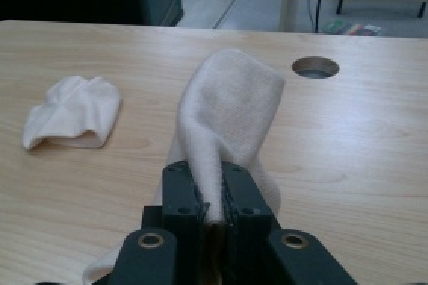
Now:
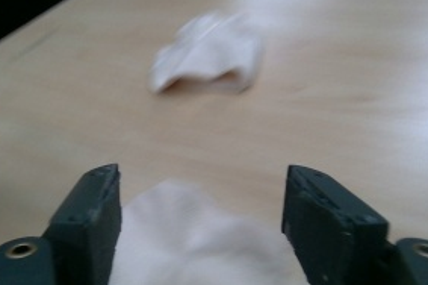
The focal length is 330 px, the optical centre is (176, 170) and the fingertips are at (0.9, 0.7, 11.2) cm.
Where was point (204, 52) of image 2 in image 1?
[66, 114]
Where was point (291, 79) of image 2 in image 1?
[141, 134]
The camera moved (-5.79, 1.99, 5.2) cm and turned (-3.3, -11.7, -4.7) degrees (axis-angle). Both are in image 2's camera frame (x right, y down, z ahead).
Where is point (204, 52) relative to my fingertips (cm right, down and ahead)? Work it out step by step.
Same point in image 1: (66, 114)
Lens distortion: small
With the camera's turn undone = (66, 114) rotated by (3.3, 11.7, 4.7) degrees = (142, 91)
Shift in x = 142 - 204 = -62 px
Pixels from centre = 142 - 176 = -34 px
Depth = (focal length × move right - pixels from centre × move ahead) / shift = (330 × (-5.79) - (-34) × 5.2) / (-62) = (-1910.7 - (-176.8)) / (-62) = -1733.9 / (-62) = 28.0 cm
Right of the camera = (x - centre x) × depth / focal length = (204 - 176) × 28.0 / 330 = 2.4 cm
Down from the camera = (y - centre y) × depth / focal length = (52 - 170) × 28.0 / 330 = -10.0 cm
Offset = (right, down, depth) - fingertips = (2.4, -10.0, 28.0) - (0.9, 0.7, 11.2) = (1.5, -10.7, 16.8) cm
Between the fingers? no
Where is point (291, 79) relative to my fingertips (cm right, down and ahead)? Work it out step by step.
Same point in image 1: (141, 134)
Lens distortion: small
With the camera's turn undone = (141, 134) rotated by (3.3, 11.7, 4.7) degrees = (212, 115)
Shift in x = 212 - 291 = -79 px
Pixels from centre = 212 - 176 = 36 px
Depth = (focal length × move right - pixels from centre × move ahead) / shift = (330 × (-5.79) - 36 × 5.2) / (-79) = (-1910.7 - 187.2) / (-79) = -2097.9 / (-79) = 26.6 cm
Right of the camera = (x - centre x) × depth / focal length = (291 - 176) × 26.6 / 330 = 9.3 cm
Down from the camera = (y - centre y) × depth / focal length = (79 - 170) × 26.6 / 330 = -7.3 cm
Offset = (right, down, depth) - fingertips = (9.3, -7.3, 26.6) - (0.9, 0.7, 11.2) = (8.4, -8.0, 15.4) cm
Between the fingers? no
